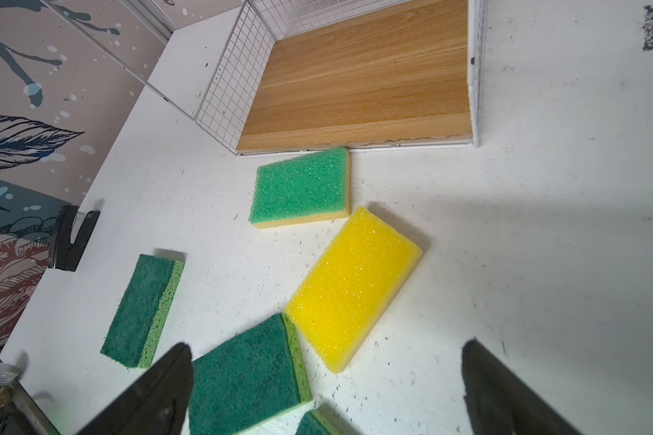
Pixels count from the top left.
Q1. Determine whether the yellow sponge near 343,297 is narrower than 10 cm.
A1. yes

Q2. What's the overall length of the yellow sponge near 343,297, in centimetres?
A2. 11.3 cm

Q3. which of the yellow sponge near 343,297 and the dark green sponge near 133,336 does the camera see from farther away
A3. the dark green sponge

